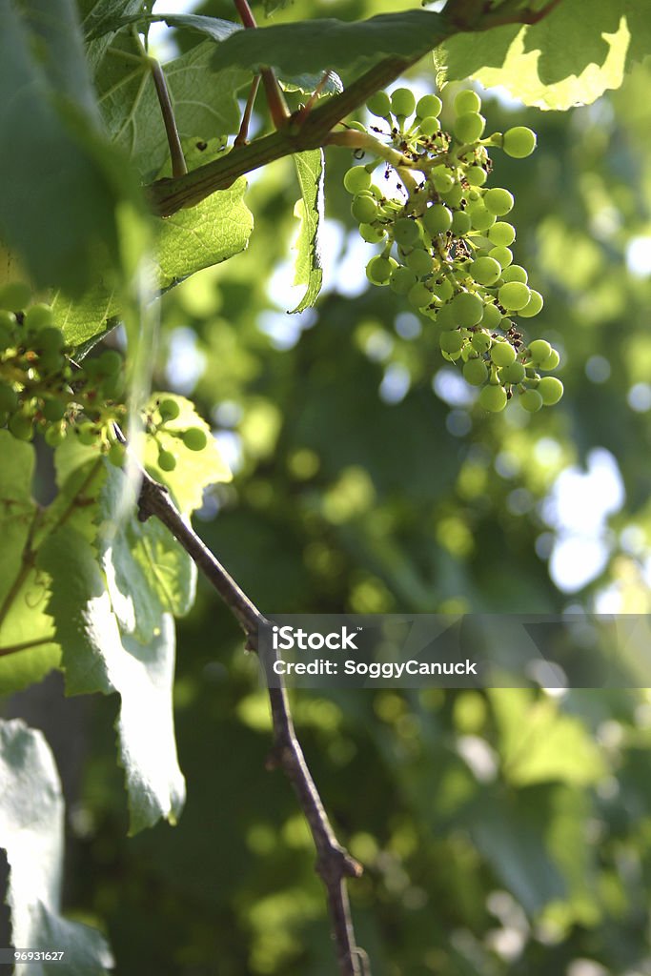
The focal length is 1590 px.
From the image, estimate how long the young grape bunch at (x=455, y=243) really is. Give it in metres. No need to be exact. Tell me briefly.
around 0.10 metres

In three-dimensional space, how far apart are the serrated grape leaf at (x=118, y=674) and the young grape bunch at (x=455, y=243), in metres? No need to be exact. Tell me briefly.
Close to 0.18 metres.

